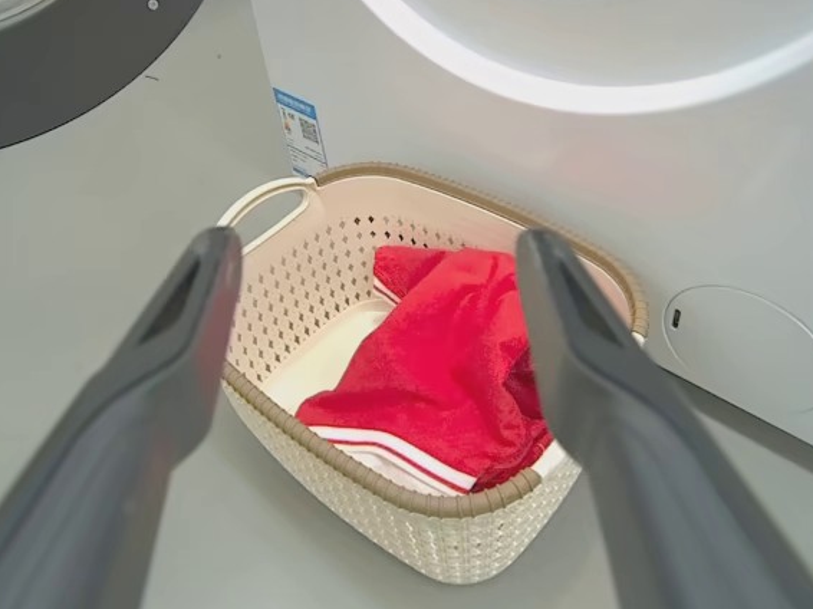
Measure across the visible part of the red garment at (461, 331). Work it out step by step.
True span ≈ 14.5 cm
Edge pixels: (415, 447), (493, 251)
Apparent span = sqrt((493 - 415)^2 + (447 - 251)^2) = 211 px
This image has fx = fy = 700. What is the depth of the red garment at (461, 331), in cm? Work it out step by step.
Distance from the camera = focal length * true span / apparent span = 700 * 14.5 / 211 = 48.1 cm
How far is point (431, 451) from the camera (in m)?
0.447
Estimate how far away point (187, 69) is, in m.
1.071
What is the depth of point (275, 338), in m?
0.572
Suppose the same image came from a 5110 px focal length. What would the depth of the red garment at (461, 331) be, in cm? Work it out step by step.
Distance from the camera = focal length * true span / apparent span = 5110 * 14.5 / 211 = 351.2 cm
